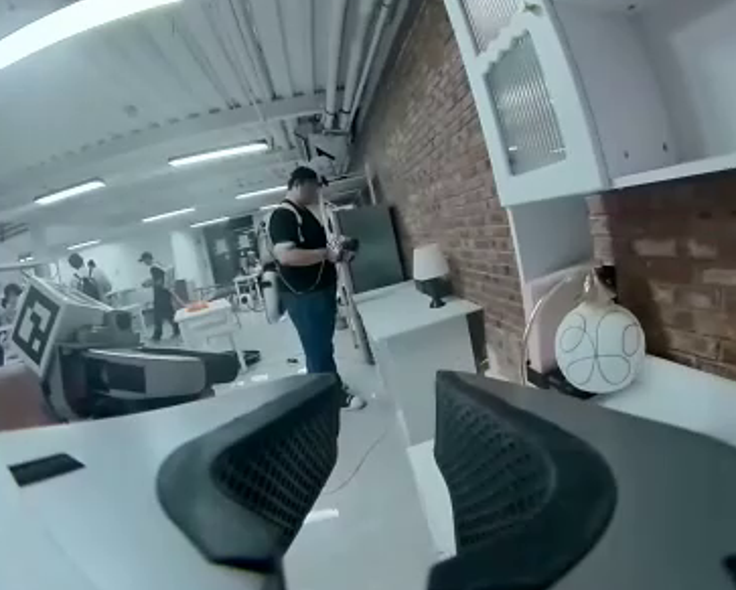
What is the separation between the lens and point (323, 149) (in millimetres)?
3709

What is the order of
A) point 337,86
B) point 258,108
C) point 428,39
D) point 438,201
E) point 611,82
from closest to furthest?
point 611,82
point 428,39
point 438,201
point 337,86
point 258,108

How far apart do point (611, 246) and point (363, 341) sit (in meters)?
2.551

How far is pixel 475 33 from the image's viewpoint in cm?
49.7

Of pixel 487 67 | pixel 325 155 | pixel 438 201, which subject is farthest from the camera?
pixel 325 155

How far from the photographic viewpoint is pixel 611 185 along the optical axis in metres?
0.354

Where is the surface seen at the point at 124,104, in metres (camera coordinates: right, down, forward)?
(-2.416, -1.678, 2.156)

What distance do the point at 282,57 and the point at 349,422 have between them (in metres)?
3.035

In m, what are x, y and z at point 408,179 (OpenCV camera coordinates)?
(0.310, -0.882, 2.214)

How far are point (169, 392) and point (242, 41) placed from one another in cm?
267.2

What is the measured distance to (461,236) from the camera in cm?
162.4

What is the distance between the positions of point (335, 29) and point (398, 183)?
4.453 feet

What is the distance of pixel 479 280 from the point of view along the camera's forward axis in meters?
1.566

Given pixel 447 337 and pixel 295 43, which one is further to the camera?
pixel 295 43

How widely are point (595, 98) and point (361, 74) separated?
7.504 feet

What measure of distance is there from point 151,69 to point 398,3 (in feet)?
6.879

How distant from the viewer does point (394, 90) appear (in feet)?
6.329

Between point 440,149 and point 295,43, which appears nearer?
point 440,149

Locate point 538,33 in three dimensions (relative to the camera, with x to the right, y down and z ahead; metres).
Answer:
(0.280, -0.415, 0.336)

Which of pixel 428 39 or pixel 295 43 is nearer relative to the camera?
pixel 428 39

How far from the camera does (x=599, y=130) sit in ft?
1.114

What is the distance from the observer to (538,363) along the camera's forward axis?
2.127 feet

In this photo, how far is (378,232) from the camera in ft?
9.602
